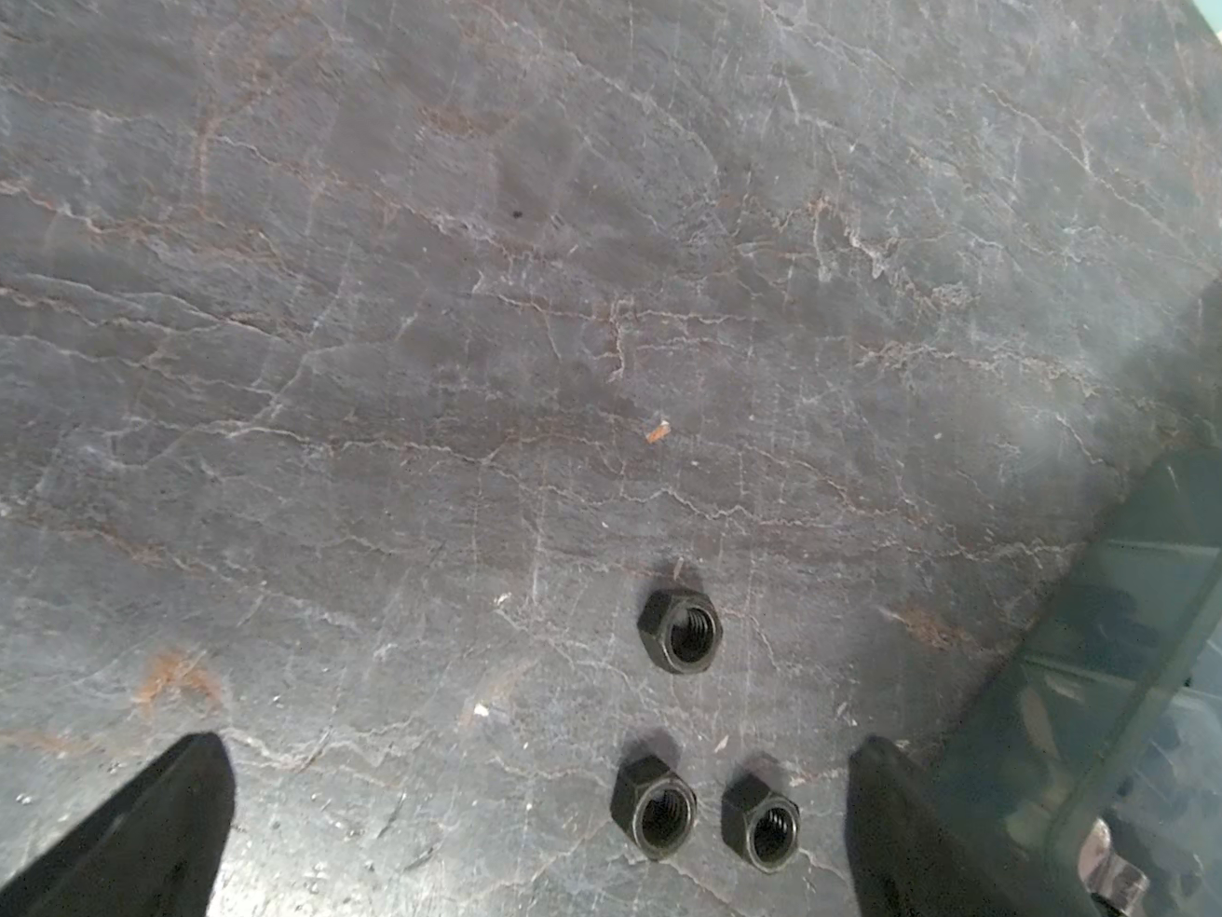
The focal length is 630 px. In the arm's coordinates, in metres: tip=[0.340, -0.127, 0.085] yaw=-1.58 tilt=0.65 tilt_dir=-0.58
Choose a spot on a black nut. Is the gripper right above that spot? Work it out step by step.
Black nut: at (683, 630)
Spot straight below the gripper: (421, 648)
Error right in the image ~ 0.078 m
Error up in the image ~ -0.001 m
Image right, in the arm's axes = (cos(yaw), sin(yaw)) = (cos(-1.58), sin(-1.58)) = (-0.009, -1.000)
Image up, in the arm's axes = (-sin(yaw), cos(yaw)) = (1.000, -0.009)
Move = error right * image right + error up * image up = 0.078 * (-0.009, -1.000) + (-0.001) * (1.000, -0.009) = (-0.002, -0.078) m
Goal = tip + move = (0.340, -0.127) + (-0.002, -0.078) = (0.338, -0.205) m
Length of the move = sqrt((-0.002)**2 + (-0.078)**2) = 0.078 m
Lined up (within 0.02 m)? 0.078 >= 0.02, so no
